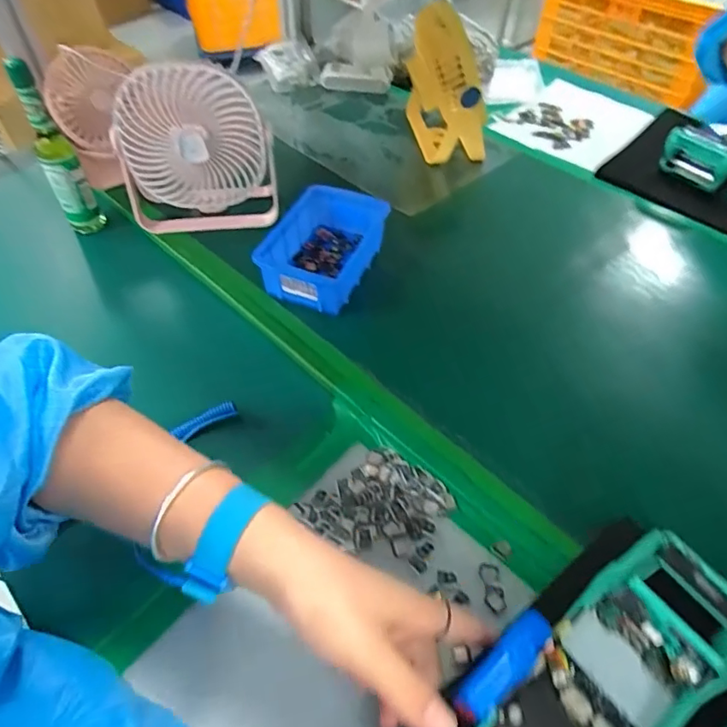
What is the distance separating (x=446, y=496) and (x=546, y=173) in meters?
0.47

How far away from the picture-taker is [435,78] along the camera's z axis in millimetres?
645

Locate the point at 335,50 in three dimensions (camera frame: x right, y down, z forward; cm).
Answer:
(-4.3, -48.7, 80.6)

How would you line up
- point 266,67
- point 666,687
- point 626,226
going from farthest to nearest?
point 266,67 > point 626,226 > point 666,687

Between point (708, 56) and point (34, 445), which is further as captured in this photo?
point (708, 56)

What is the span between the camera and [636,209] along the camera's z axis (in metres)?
0.66

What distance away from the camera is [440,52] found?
600 millimetres

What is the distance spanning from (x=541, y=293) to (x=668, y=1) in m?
1.54

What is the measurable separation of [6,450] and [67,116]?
471mm

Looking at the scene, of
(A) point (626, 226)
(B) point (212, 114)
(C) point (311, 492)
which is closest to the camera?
(C) point (311, 492)

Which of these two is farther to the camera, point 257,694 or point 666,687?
point 257,694

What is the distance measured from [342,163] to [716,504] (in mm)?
752

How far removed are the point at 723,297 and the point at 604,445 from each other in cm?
27.9

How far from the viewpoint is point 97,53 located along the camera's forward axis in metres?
0.56

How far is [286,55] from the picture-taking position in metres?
0.82

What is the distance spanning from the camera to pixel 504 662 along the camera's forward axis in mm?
302

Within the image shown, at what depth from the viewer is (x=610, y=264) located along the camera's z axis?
0.71 m

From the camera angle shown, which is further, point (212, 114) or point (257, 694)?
point (212, 114)

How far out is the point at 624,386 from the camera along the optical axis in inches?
31.59

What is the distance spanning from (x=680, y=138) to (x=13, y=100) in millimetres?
1380

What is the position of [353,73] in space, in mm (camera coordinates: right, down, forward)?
(-15, -447, 797)

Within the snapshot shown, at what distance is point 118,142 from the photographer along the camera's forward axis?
53.4cm

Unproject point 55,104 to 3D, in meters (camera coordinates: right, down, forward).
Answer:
(-0.342, -0.287, 0.574)
